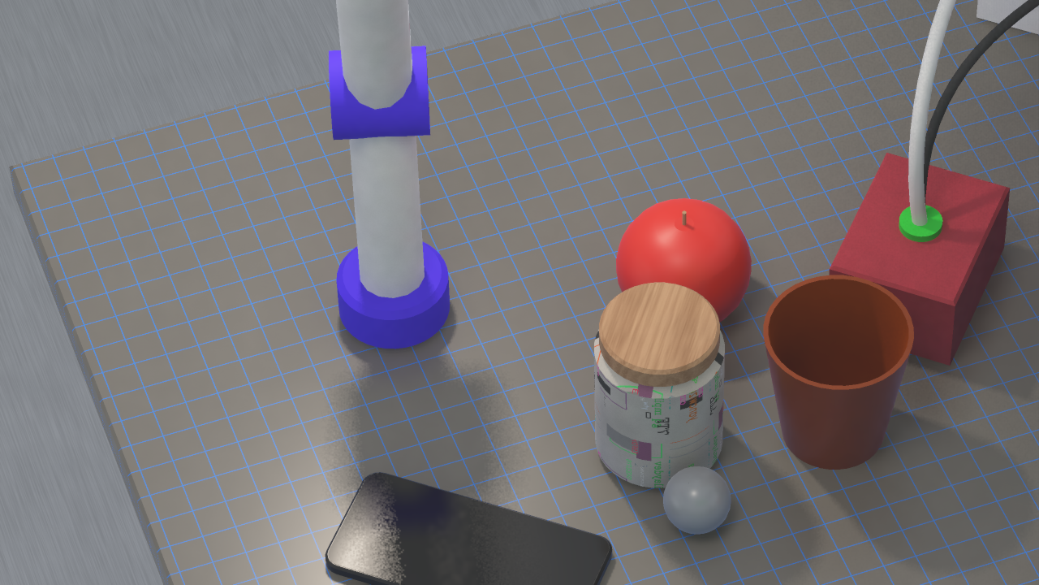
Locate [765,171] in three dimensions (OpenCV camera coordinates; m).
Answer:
(0.156, -0.076, 2.644)

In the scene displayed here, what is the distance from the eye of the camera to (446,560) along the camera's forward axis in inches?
95.95

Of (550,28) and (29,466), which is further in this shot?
(29,466)

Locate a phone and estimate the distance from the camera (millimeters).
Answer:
(456, 541), 2446 millimeters

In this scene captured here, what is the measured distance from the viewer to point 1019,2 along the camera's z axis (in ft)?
8.861

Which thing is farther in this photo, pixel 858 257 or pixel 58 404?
pixel 58 404

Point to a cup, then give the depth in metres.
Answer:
(836, 366), 2.508 metres

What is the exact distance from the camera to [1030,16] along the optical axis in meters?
2.707

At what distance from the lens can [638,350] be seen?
7.895 feet

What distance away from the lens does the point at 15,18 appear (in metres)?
3.914

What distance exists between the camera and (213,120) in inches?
105.67

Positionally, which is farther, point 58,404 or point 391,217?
point 58,404

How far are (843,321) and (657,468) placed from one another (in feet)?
0.473

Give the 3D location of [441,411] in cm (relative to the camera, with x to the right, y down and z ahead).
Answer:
(-4.7, 7.2, 252.1)

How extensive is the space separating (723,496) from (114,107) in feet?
4.961

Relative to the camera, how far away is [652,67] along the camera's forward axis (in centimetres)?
270.6

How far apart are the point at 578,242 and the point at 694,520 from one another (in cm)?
25.0

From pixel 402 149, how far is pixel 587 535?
0.251m

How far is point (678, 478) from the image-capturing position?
2438 millimetres
